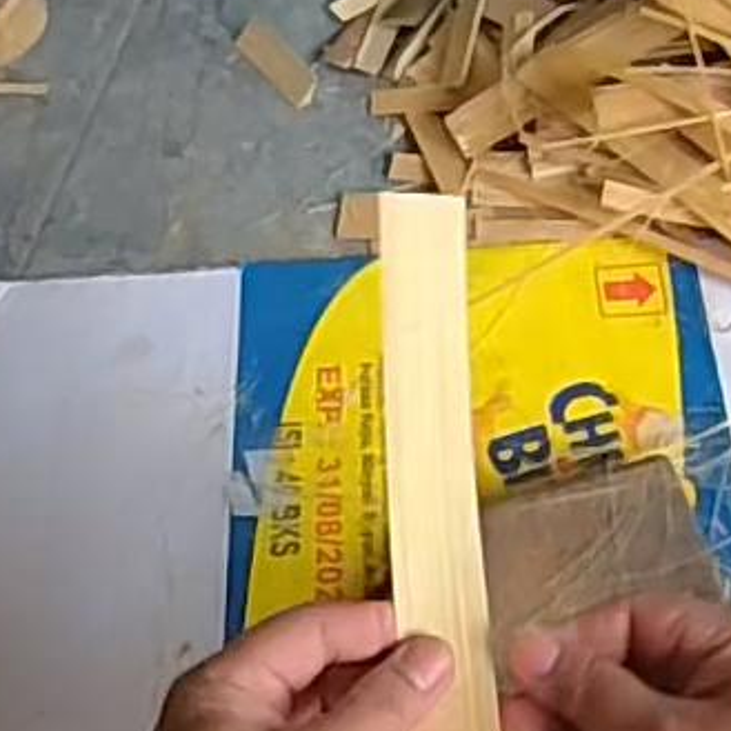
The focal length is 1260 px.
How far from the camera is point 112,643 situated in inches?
24.69

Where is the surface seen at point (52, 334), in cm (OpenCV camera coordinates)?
(-17.5, -1.9, 71.5)

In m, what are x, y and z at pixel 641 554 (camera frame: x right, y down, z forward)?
(0.127, 0.086, 0.589)

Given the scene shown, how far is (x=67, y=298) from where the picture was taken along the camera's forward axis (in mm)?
724

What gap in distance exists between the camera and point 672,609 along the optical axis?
0.421m

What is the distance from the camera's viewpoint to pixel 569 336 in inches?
26.88

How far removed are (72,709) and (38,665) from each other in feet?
0.090

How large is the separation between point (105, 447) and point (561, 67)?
1.090ft

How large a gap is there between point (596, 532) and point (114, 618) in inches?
9.28

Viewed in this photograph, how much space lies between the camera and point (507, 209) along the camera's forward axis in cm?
72.7

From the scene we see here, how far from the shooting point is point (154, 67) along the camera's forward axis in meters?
0.821

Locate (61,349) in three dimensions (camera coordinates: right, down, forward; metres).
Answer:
(-0.168, -0.010, 0.708)

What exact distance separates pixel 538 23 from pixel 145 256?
0.274 m

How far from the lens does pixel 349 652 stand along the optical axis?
0.429m

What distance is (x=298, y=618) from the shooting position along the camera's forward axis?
42.3 centimetres

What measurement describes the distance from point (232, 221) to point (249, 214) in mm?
11

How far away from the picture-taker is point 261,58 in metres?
0.809
